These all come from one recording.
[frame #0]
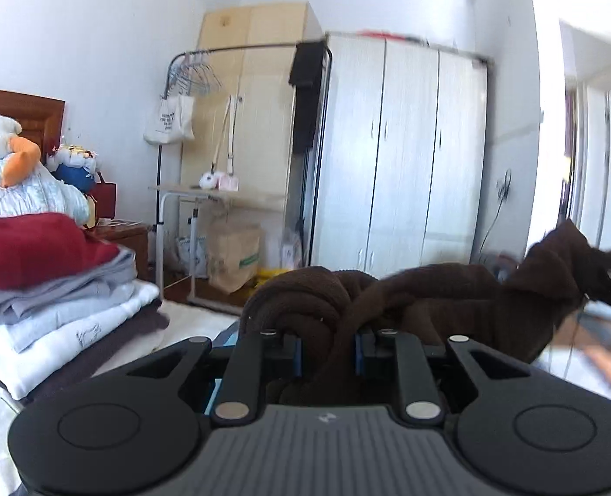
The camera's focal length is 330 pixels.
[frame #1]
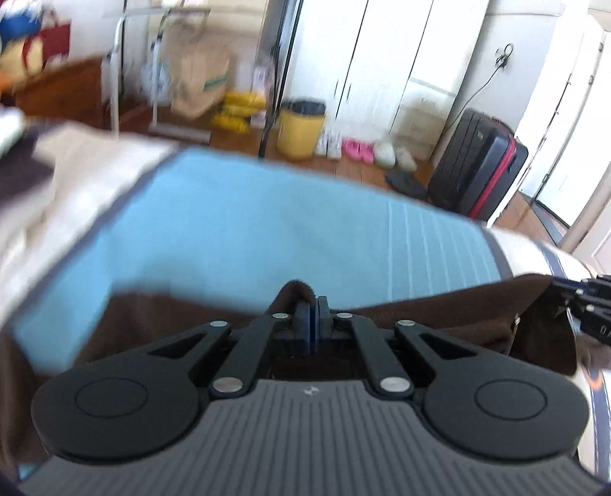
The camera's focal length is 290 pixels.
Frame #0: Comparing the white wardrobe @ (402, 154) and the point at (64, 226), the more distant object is the white wardrobe @ (402, 154).
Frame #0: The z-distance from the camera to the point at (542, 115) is 3.7 feet.
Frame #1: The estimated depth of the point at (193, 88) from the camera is 3.6 feet.
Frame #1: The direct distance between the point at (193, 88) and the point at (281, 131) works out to 1.6 feet.
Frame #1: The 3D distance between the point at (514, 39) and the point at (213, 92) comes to 5.3 feet.
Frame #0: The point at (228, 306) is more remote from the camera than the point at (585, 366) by 4.1 feet.
